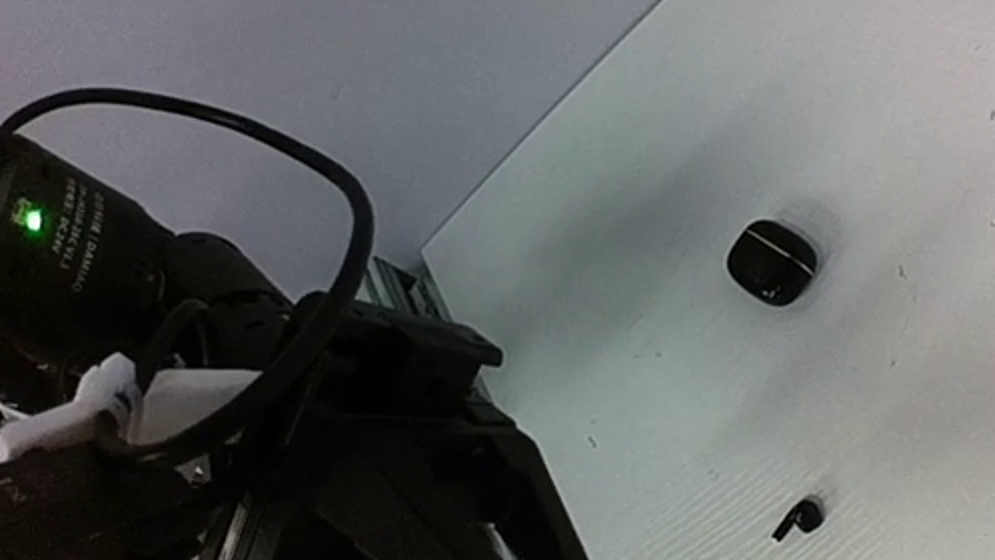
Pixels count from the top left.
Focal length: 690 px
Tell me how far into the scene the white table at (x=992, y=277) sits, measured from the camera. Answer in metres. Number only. 0.335
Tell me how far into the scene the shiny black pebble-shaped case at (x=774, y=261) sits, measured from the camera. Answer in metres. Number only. 0.396
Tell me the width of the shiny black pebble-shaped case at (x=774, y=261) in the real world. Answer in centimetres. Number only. 5.0
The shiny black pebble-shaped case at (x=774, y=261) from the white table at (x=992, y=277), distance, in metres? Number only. 0.130
